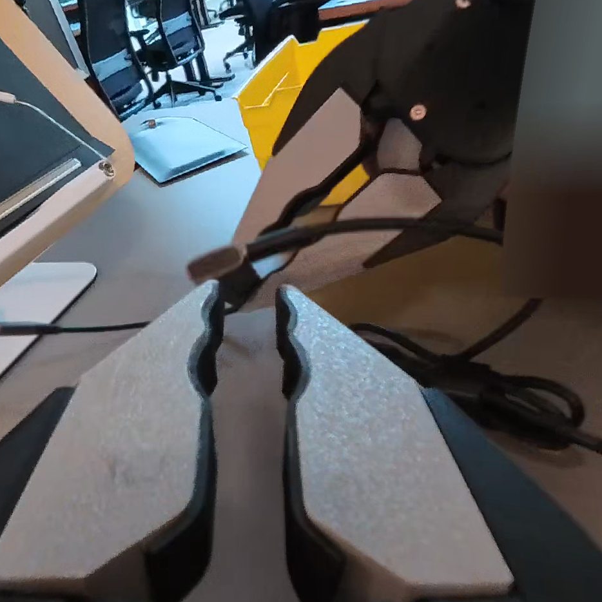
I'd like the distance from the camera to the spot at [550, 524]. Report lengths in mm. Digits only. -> 73
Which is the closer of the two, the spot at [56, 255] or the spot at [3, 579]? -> spot at [3, 579]
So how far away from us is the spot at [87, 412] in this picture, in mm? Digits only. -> 85
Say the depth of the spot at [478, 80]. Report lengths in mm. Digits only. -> 212
